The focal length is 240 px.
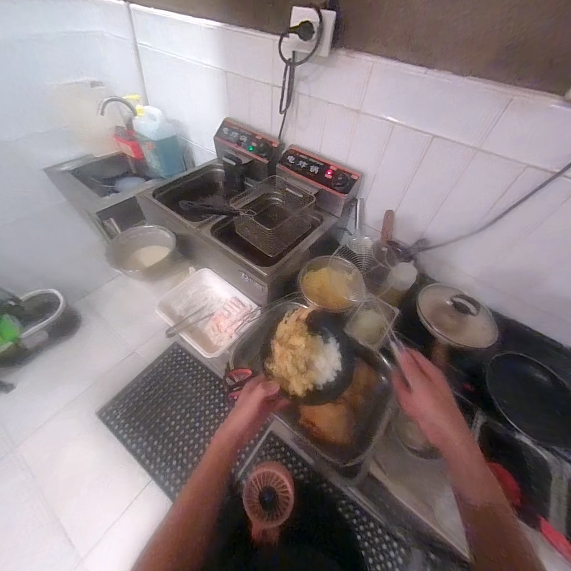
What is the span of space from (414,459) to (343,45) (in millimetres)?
968

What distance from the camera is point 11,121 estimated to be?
113.3 centimetres

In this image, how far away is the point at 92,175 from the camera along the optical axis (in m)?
1.153

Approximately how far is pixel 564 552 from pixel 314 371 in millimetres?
523

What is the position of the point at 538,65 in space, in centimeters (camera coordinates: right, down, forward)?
(47.5, -41.5, 45.6)

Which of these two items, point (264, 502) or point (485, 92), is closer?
point (264, 502)

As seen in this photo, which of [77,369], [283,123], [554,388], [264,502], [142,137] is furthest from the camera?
[77,369]

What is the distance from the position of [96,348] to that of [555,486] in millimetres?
2002

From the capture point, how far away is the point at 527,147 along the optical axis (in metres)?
0.485

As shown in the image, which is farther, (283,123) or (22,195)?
(22,195)

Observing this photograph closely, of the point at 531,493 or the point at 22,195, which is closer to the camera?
the point at 531,493

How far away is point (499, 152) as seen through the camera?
521 millimetres

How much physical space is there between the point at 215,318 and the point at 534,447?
2.537ft

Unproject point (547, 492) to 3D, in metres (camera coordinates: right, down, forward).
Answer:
(0.494, 0.390, 0.456)

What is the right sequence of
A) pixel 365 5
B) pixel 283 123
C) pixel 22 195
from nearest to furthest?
pixel 365 5
pixel 283 123
pixel 22 195

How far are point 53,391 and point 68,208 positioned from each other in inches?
41.67

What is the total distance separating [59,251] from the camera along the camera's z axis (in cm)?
144.7

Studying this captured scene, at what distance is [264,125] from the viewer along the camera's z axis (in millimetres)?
839

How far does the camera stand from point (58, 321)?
4.675 feet

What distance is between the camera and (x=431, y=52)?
1.667 ft

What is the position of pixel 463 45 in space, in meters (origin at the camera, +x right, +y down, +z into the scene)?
(0.357, -0.481, 0.485)

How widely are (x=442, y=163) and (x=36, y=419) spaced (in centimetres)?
209.9

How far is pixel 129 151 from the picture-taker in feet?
3.995
